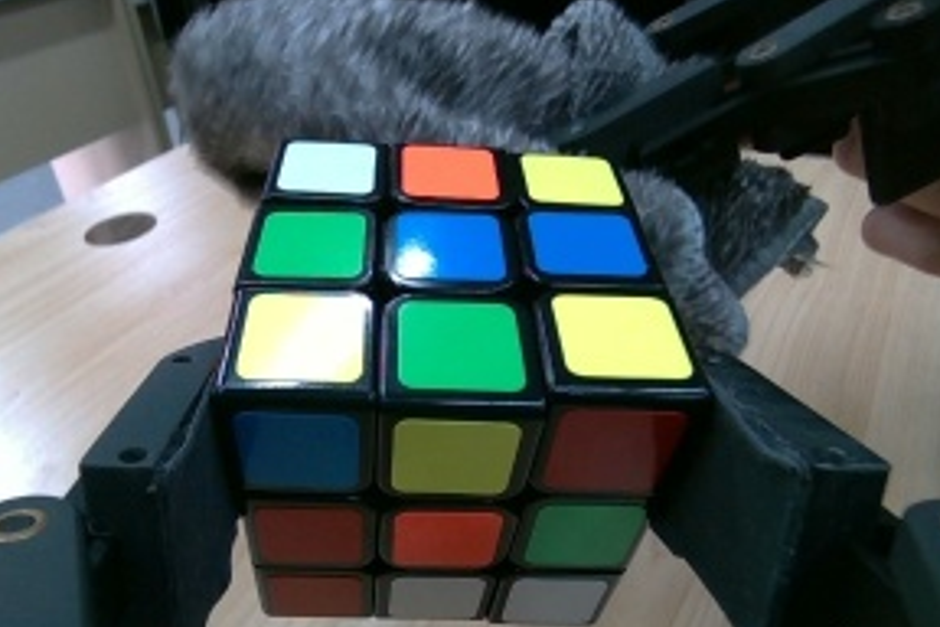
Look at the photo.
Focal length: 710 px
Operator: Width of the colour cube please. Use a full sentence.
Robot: For the colour cube, the width is 0.057 m.
